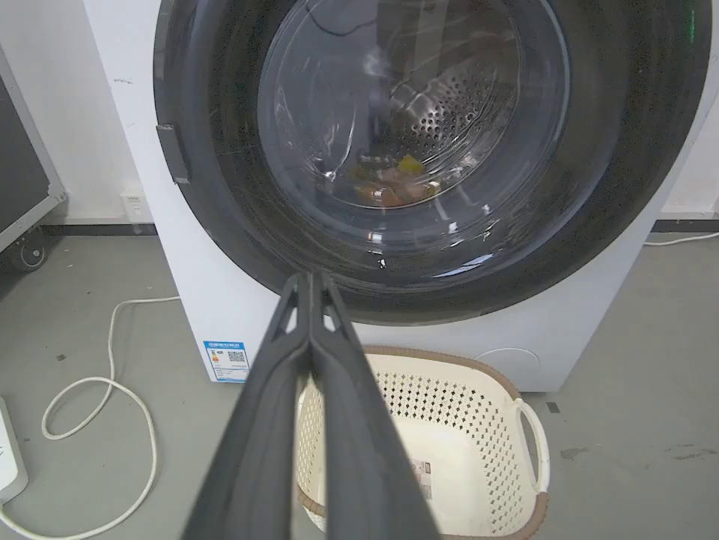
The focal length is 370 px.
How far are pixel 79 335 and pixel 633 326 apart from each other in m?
1.232

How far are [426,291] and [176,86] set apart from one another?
35.7 centimetres

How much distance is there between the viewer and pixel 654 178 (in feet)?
1.207

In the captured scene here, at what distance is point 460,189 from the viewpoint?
0.459m

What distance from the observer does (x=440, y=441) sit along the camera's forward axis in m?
0.613

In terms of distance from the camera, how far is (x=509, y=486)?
0.491 metres

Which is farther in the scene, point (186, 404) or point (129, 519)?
point (186, 404)

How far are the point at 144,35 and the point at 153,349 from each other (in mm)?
637

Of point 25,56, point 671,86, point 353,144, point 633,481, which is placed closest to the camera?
point 671,86

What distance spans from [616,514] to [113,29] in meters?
0.863

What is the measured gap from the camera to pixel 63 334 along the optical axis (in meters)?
0.780

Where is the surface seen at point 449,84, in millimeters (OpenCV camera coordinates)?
(94, -194, 389)

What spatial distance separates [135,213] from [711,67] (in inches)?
48.60

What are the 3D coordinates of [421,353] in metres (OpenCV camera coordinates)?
(0.092, 0.127, 0.570)

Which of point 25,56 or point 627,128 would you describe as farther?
point 25,56

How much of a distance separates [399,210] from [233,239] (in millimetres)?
213

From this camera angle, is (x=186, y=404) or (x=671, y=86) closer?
(x=671, y=86)

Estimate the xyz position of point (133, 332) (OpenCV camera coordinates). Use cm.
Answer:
(-51.9, 14.6, 78.8)

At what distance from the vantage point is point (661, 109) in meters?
0.336

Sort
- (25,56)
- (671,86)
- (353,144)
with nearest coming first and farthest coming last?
(671,86) → (353,144) → (25,56)

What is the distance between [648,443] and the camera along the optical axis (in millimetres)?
629

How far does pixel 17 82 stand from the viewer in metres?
0.814

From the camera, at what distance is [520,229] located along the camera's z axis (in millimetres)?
424
